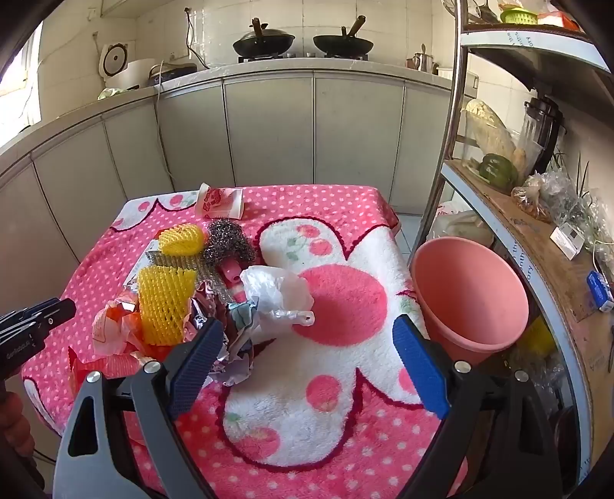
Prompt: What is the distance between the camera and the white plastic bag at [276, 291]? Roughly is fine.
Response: 189 millimeters or so.

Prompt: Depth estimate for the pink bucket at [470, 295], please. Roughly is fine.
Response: It's roughly 397 millimeters from the lens.

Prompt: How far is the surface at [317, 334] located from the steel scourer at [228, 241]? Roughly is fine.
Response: About 138 millimeters, straight-line.

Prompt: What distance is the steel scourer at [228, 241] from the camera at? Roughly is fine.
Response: Looks like 253 millimeters.

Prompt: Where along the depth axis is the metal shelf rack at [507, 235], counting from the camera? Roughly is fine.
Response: Maybe 321 millimeters.

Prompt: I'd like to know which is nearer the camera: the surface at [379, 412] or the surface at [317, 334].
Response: The closer one is the surface at [379, 412].

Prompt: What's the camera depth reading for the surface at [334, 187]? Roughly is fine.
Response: I'd estimate 406 millimeters.

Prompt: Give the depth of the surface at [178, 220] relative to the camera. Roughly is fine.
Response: Around 361 millimeters.

